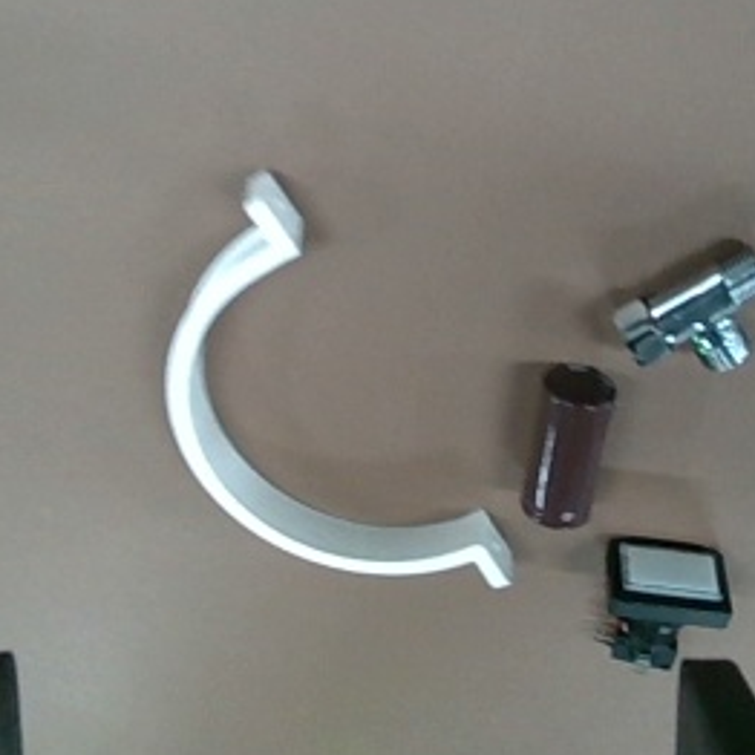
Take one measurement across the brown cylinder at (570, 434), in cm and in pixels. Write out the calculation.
True size ≈ 6.8 cm
Edges: (554, 528), (583, 367)
Apparent size = sqrt((583 - 554)^2 + (528 - 367)^2) = 164 px
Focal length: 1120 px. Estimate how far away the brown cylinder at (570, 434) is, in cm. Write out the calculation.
Depth = focal length * true size / apparent size = 1120 * 6.8 / 164 = 46.4 cm
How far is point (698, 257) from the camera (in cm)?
42.1
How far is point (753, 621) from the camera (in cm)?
50.1
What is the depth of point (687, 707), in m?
0.147
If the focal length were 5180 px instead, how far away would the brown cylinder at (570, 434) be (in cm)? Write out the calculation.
Depth = focal length * true size / apparent size = 5180 * 6.8 / 164 = 214.8 cm
